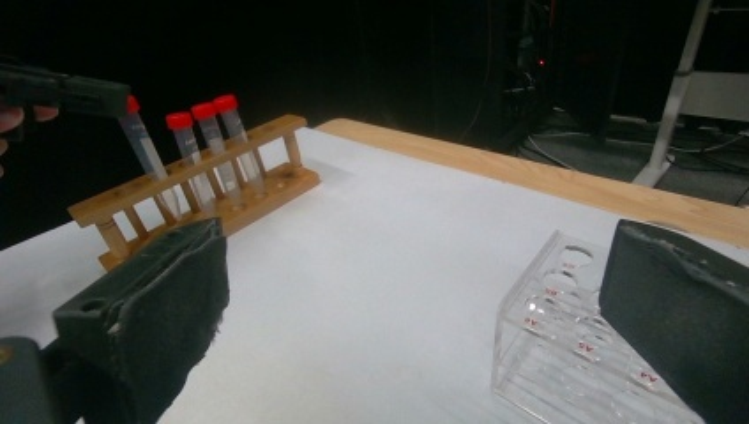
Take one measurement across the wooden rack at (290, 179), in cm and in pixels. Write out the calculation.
Actual size ~ 21.5 cm
Edges: (105, 238), (299, 157)
Size in the image = sqrt((299 - 105)**2 + (238 - 157)**2) = 210 px
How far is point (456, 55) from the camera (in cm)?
144.6
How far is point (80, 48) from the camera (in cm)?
89.7
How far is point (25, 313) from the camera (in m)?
0.350
